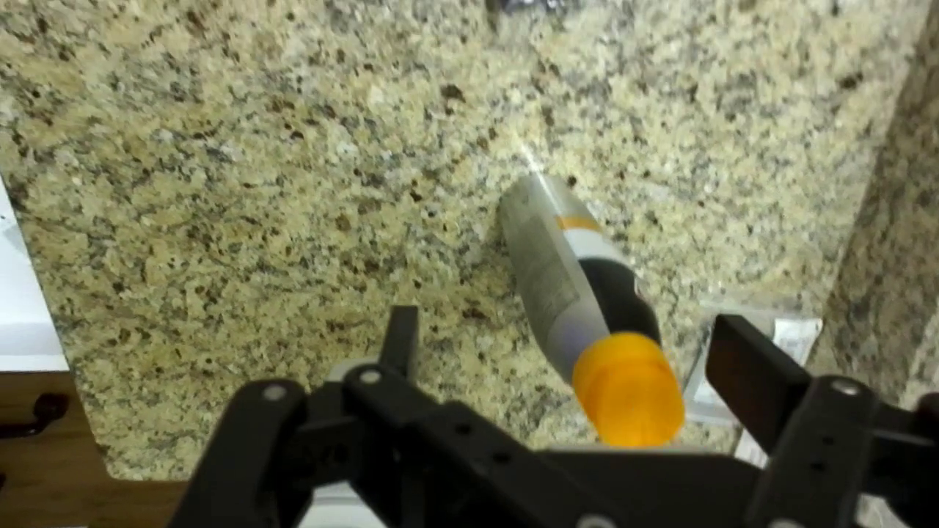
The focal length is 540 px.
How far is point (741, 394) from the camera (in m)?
0.141
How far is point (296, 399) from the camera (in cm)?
10.5
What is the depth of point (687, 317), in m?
0.386
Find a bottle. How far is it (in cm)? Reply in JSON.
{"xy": [588, 310], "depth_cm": 20.1}
